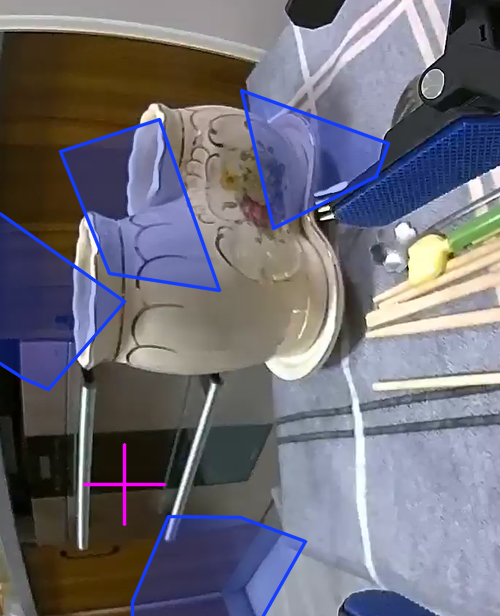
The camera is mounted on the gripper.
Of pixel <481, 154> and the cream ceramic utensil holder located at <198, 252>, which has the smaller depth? Pixel <481, 154>, I think.
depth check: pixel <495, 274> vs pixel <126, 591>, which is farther Pixel <126, 591> is farther.
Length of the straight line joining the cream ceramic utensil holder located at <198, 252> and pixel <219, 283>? Estimated: 1.9 cm.
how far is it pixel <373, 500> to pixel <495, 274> They're about 14.1 cm apart.
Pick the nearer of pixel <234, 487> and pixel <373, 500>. Pixel <373, 500> is the nearer one.
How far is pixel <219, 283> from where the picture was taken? Pixel <219, 283> sits about 22.1 cm away.
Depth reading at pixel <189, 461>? That's 82.2 cm.
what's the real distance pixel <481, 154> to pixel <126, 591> Roughly 140.6 cm in a straight line.
